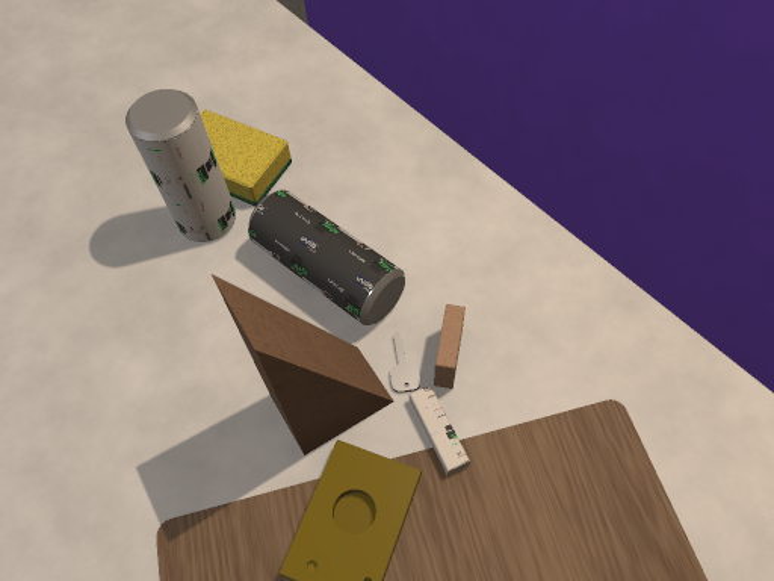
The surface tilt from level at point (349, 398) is 90 deg.
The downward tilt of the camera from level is 59 deg.
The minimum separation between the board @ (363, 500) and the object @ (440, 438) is 1.7 centimetres.
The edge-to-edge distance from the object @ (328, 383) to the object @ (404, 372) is 0.5 centimetres.
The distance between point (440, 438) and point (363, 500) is 7.0 centimetres.
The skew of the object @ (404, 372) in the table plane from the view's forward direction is 5 deg.
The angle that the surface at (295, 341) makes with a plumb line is 24 deg.
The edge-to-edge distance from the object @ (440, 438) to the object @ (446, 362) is 0.5 centimetres.
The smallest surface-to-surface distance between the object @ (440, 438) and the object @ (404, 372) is 0.5 centimetres.
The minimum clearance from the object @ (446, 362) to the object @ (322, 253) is 4.2 centimetres.
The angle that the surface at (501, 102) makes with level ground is 90 deg.
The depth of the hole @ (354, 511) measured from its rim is 0.9 centimetres.
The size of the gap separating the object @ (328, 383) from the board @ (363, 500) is 0.6 centimetres.
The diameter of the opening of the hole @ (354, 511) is 3.0 centimetres.
